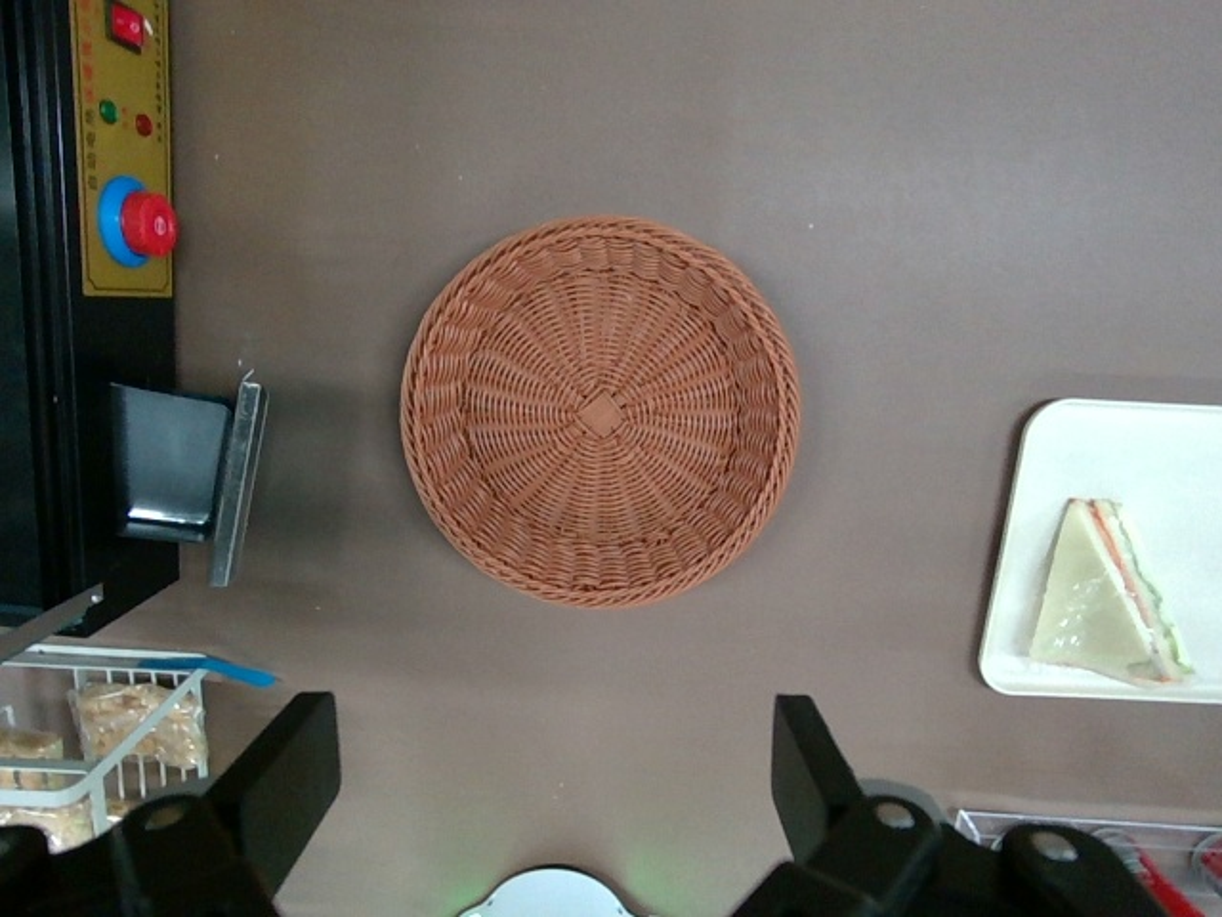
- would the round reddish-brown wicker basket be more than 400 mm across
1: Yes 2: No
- 2
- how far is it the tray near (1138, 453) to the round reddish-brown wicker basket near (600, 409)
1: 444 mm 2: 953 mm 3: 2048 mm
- 1
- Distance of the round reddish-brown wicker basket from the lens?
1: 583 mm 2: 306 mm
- 1
